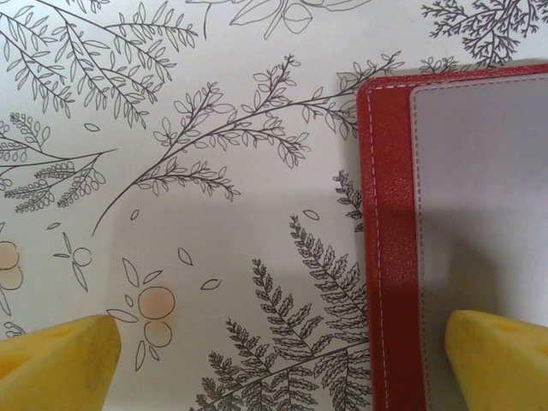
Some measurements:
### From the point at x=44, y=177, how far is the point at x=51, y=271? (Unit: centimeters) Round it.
Around 3 centimeters, point to point.

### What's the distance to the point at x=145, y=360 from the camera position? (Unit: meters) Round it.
About 0.11 meters from the camera.

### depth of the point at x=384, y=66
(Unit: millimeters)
Roughly 102 millimeters.

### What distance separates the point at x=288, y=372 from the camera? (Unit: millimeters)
It's roughly 103 millimeters from the lens.

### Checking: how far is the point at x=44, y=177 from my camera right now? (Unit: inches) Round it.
The point at x=44, y=177 sits about 5 inches away.

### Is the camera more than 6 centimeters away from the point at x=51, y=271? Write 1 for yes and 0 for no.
1

